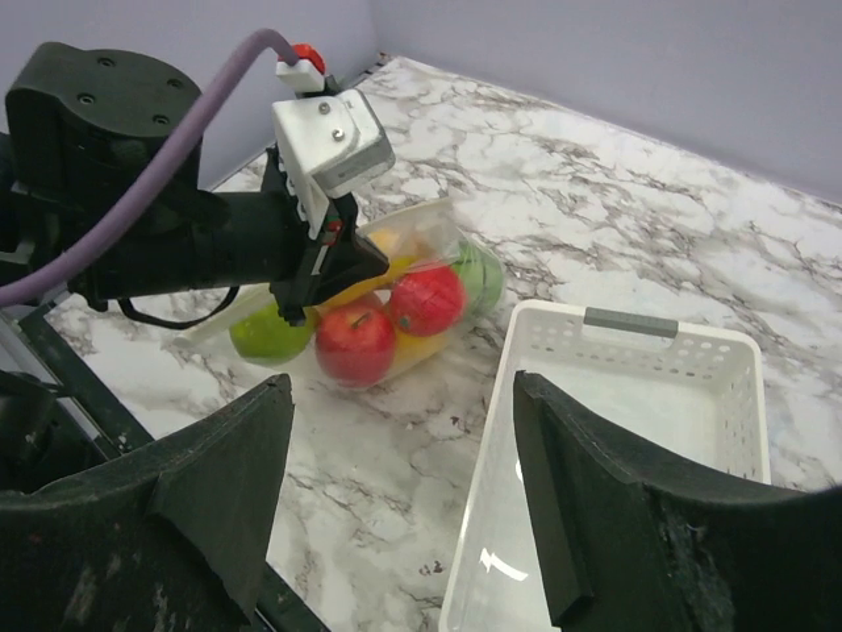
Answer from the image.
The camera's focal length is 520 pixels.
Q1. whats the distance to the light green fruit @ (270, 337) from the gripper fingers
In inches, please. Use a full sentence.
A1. From the fingertips, the distance to the light green fruit @ (270, 337) comes to 10.4 in.

